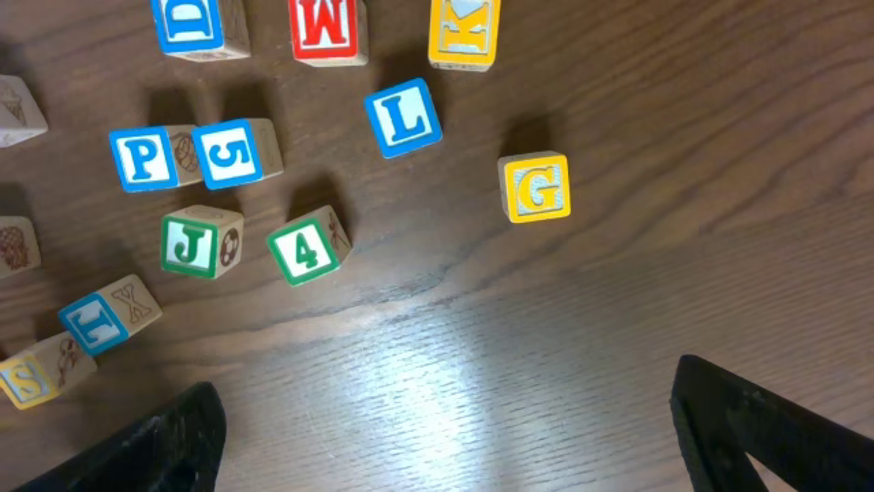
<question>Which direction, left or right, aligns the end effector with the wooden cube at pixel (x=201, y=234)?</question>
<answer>left</answer>
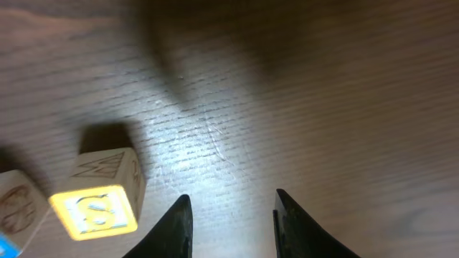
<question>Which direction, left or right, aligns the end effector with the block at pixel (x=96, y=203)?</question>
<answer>left</answer>
